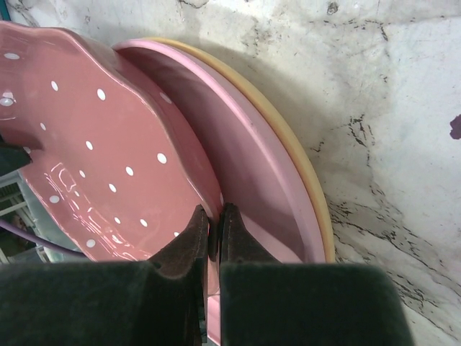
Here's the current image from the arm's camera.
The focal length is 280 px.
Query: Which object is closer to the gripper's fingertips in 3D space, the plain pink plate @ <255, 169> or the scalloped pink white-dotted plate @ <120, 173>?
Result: The plain pink plate
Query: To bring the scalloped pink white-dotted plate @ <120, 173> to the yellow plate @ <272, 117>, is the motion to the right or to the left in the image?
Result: Right
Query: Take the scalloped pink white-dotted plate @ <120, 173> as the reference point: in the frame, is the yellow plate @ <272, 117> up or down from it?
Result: Up
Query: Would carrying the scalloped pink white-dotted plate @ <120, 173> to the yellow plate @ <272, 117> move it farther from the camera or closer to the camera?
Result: Closer
